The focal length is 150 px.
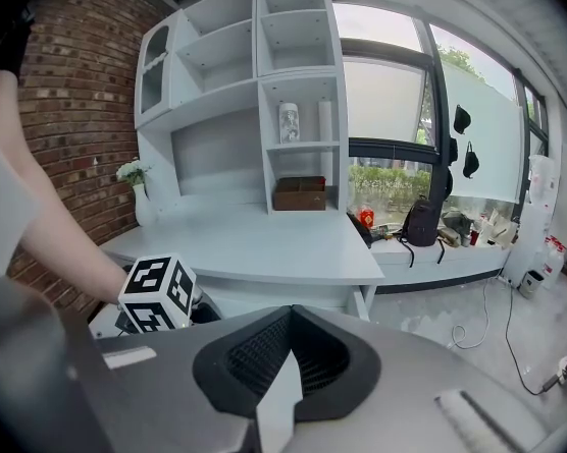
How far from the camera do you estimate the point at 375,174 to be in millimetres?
1149

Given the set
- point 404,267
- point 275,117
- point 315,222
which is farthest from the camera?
point 404,267

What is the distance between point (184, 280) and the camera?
0.169m

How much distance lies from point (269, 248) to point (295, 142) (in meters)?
0.391

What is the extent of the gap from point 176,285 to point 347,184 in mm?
545

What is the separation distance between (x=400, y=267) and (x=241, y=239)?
1.113 m

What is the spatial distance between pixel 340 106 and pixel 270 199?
1.337 feet

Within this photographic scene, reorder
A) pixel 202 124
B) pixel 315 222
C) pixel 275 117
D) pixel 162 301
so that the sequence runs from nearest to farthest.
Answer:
pixel 162 301 < pixel 315 222 < pixel 275 117 < pixel 202 124

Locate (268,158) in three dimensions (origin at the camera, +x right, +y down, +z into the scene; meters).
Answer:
(-0.056, -0.250, 0.539)

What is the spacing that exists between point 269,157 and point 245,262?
1.356ft

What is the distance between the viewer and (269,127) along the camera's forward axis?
0.515m

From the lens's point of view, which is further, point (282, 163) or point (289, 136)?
point (282, 163)

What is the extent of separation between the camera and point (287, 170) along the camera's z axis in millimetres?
839

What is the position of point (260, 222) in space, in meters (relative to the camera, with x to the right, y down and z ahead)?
(-0.080, -0.014, 0.530)

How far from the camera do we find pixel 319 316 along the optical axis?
8.6 centimetres

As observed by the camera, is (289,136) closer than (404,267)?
Yes

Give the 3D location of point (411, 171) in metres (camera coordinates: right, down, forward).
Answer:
(1.107, -0.494, 1.054)

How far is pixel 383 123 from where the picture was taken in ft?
3.150

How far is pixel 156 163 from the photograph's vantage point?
28.26 inches

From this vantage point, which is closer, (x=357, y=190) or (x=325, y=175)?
(x=325, y=175)

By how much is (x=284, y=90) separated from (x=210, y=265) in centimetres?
64.4

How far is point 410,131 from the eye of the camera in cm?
93.4

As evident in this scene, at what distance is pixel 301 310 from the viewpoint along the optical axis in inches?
3.70
